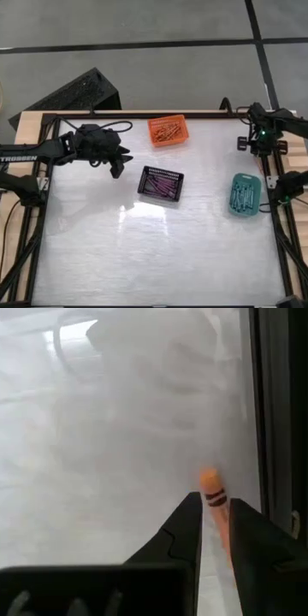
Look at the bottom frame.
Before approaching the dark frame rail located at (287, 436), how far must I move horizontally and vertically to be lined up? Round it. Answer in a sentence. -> I'd say 1 in right and 1 in up.
